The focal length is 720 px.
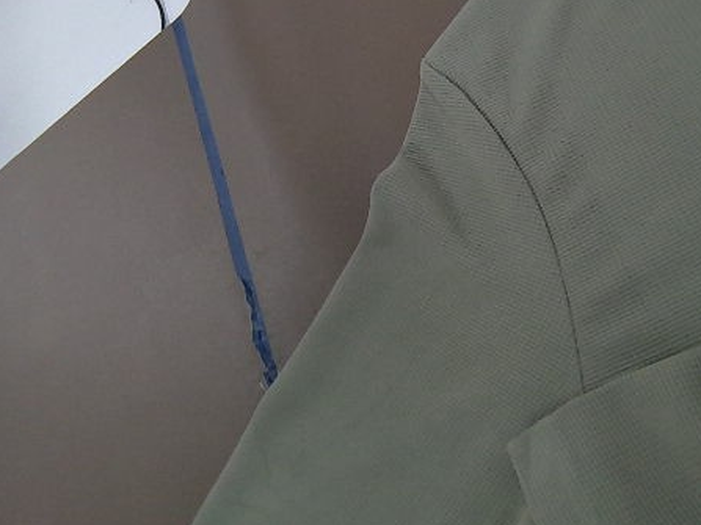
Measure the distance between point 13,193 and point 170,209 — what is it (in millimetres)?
186

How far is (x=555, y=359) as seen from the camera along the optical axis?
0.31 m

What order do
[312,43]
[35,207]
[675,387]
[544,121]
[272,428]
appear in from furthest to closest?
[35,207]
[312,43]
[272,428]
[544,121]
[675,387]

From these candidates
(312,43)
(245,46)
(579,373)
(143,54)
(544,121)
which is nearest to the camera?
(579,373)

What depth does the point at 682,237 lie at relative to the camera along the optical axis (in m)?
0.28

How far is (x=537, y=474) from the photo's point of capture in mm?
303

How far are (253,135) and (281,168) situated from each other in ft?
0.11

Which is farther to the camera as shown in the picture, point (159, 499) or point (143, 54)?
point (143, 54)

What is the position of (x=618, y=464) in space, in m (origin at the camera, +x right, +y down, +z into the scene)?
(0.106, 0.080, 0.287)

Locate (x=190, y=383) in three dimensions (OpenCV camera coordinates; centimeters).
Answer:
(-9.3, 7.0, 43.5)

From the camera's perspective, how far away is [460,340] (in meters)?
0.34

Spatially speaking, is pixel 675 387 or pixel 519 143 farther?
pixel 519 143

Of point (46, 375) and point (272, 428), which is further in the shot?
point (46, 375)

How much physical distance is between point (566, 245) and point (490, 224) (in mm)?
39

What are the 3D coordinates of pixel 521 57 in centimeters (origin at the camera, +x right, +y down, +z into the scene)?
(8.2, -9.9, 33.8)

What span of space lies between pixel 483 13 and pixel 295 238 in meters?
0.16

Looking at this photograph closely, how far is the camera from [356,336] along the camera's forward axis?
1.213 feet

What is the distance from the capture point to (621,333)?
0.965 ft

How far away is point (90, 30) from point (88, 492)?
0.48 m

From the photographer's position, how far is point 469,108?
351 millimetres

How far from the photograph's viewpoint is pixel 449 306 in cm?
34.2

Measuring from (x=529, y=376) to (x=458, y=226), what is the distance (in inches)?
3.07

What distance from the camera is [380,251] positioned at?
0.37 m
